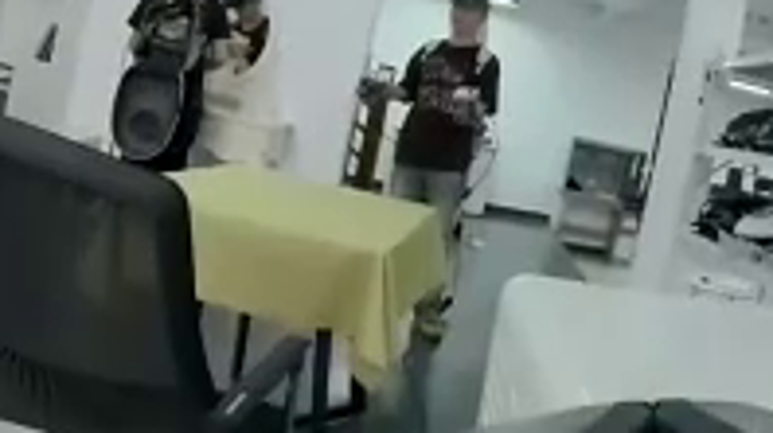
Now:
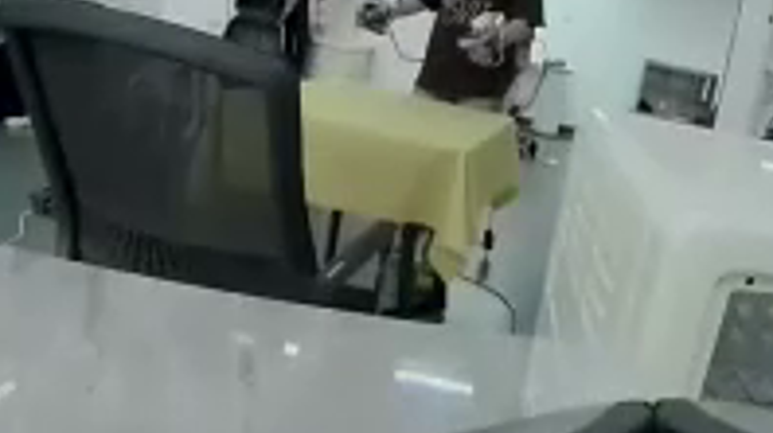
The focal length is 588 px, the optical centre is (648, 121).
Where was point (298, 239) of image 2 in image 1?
[193, 369]
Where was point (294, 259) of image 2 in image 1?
[189, 389]
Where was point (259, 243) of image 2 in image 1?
[152, 370]
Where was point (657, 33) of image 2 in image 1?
[585, 110]
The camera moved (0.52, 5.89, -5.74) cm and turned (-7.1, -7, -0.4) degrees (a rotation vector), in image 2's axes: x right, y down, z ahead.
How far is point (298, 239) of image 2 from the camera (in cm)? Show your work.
Same point in image 1: (193, 369)
Lens distortion: too large to triangulate
Depth by eye ≈ 70.9 cm
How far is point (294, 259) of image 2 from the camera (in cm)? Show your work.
Same point in image 1: (189, 389)
Lens distortion: too large to triangulate
Depth by eye ≈ 72.0 cm
